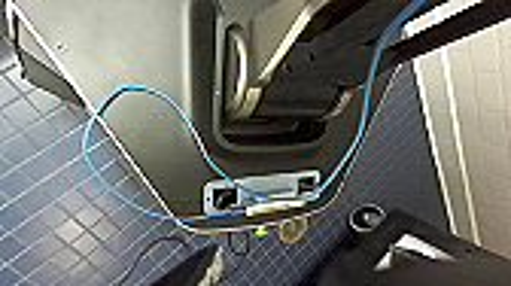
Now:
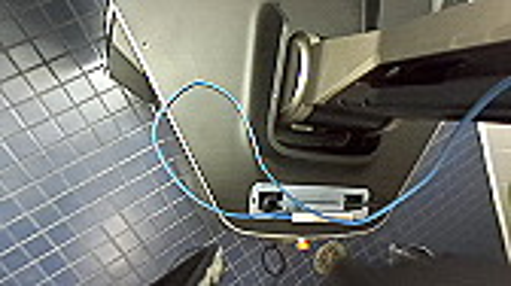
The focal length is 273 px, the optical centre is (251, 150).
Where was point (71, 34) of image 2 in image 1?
out of view
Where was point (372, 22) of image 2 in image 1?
out of view
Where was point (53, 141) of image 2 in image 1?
out of view
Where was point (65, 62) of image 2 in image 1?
out of view
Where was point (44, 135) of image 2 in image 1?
out of view
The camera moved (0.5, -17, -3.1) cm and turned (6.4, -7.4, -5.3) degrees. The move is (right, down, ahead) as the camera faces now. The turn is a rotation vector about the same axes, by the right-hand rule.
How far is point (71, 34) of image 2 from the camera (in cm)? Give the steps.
In image 1: out of view, so can't triangulate
Depth: about 58.7 cm
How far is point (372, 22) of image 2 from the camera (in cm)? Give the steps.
In image 1: out of view, so can't triangulate
Depth: about 49.9 cm
